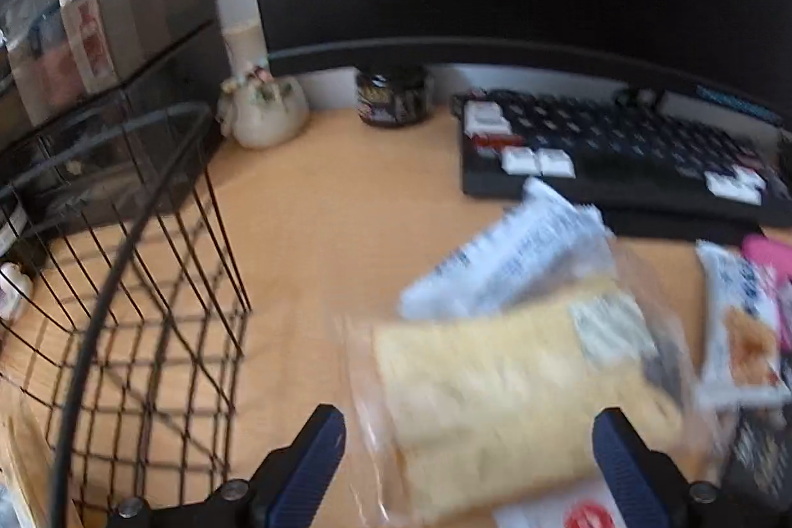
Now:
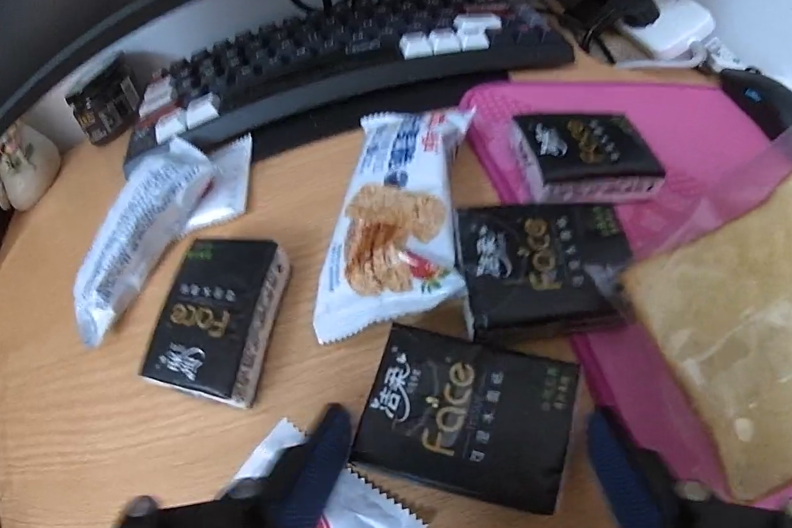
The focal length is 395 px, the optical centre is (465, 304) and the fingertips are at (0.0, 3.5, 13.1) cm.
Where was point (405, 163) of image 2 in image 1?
[753, 300]
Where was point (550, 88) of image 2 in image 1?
out of view
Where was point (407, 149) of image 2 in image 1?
[753, 289]
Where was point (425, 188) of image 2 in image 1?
[771, 326]
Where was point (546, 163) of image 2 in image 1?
out of view
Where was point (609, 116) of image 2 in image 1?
out of view
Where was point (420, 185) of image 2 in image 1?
[768, 322]
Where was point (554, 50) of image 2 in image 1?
[791, 218]
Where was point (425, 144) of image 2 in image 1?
[766, 292]
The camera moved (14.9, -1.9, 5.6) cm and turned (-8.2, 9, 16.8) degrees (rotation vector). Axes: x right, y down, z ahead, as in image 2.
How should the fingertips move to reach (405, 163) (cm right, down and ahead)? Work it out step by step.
Same point in image 1: (753, 300)
Lens distortion: too large to triangulate
Depth by eye ~ 14.6 cm
Right of the camera ~ -2.3 cm
Down from the camera ~ -5.5 cm
Offset = (right, down, depth) - fingertips = (-2.3, -5.5, 14.6) - (0.0, 3.5, 13.1) = (-2.3, -9.0, 1.5) cm
Between the fingers? no
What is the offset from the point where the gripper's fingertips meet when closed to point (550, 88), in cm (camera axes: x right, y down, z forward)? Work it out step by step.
Same point in image 1: out of view, so can't triangulate
Depth by eye ~ 21.6 cm
Right of the camera ~ 5.3 cm
Down from the camera ~ -13.5 cm
Offset = (right, down, depth) - fingertips = (5.3, -13.5, 21.6) - (0.0, 3.5, 13.1) = (5.3, -17.0, 8.5) cm
Between the fingers? no
